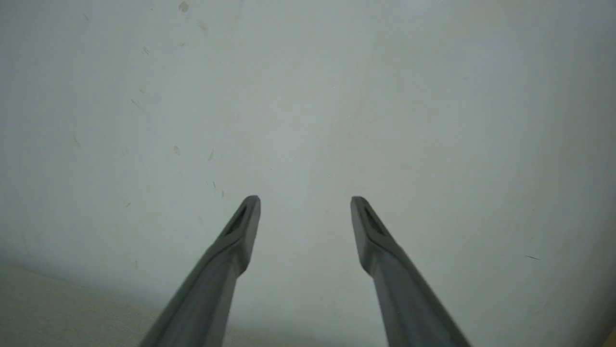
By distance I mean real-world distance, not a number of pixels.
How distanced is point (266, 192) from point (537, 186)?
1.657 feet

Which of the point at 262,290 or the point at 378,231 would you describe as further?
the point at 262,290

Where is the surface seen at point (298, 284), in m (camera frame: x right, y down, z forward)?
(-0.014, 0.225, 0.485)

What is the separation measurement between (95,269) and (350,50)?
671 mm

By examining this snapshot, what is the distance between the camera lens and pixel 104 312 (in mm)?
355

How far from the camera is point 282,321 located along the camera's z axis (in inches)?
19.90

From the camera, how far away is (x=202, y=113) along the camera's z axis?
417 mm

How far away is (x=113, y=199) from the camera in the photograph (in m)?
0.457

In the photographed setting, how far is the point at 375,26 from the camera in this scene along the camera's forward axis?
0.382m

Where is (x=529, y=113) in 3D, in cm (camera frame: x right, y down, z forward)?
(39.1, -10.5, 40.0)

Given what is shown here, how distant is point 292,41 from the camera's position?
0.391 m

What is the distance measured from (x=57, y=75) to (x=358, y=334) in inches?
30.59

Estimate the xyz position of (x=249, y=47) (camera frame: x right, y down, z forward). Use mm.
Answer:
(-94, -210, 394)

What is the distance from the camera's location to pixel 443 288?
47.7 centimetres

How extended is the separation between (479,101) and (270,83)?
360 millimetres

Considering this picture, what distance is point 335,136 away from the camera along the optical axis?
41.9cm

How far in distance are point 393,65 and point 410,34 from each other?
0.178 ft

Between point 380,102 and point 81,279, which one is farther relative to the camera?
point 81,279

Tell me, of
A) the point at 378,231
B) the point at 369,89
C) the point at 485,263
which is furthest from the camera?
the point at 485,263

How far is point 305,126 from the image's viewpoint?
417 millimetres

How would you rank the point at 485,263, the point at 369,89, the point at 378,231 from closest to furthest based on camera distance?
the point at 378,231, the point at 369,89, the point at 485,263

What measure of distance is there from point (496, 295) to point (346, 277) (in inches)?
12.49

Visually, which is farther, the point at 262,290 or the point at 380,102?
the point at 262,290
